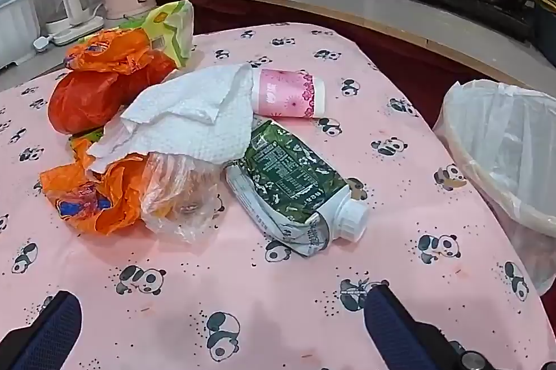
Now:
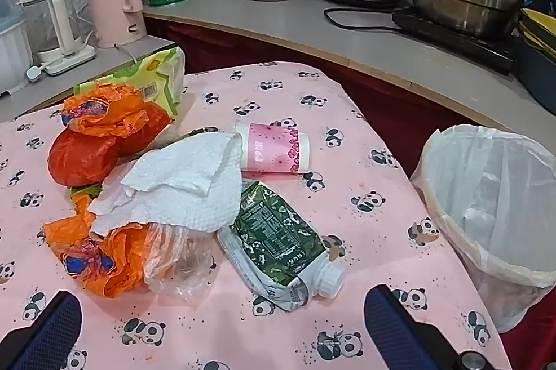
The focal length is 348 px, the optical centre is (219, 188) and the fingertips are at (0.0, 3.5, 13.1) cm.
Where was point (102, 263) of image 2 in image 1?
[99, 205]
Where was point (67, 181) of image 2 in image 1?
[66, 126]
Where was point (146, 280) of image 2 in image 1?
[143, 216]
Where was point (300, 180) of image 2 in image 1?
[315, 125]
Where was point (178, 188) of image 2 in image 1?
[182, 116]
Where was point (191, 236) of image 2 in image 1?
[195, 167]
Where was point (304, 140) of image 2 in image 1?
[319, 84]
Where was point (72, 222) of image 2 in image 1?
[70, 170]
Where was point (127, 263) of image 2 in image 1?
[124, 199]
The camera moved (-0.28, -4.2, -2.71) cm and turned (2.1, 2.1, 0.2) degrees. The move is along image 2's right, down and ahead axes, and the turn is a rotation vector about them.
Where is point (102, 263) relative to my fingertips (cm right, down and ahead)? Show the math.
Same point in image 1: (99, 205)
Lens distortion: too large to triangulate
Depth by eye ~ 28.8 cm
Right of the camera ~ -10.3 cm
Down from the camera ~ 6.6 cm
From the fingertips = (right, down, depth) - fingertips = (-10.3, 6.6, 28.8) - (0.0, 3.5, 13.1) = (-10.3, 3.1, 15.7) cm
Would the fingertips close on that exact spot? no
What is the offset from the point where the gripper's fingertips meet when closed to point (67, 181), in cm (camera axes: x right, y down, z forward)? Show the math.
Same point in image 1: (66, 126)
Lens distortion: too large to triangulate
Depth by eye ~ 33.2 cm
Right of the camera ~ -15.6 cm
Down from the camera ~ -0.7 cm
From the fingertips = (right, down, depth) - fingertips = (-15.6, -0.7, 33.2) - (0.0, 3.5, 13.1) = (-15.6, -4.2, 20.1) cm
Would the fingertips close on that exact spot? no
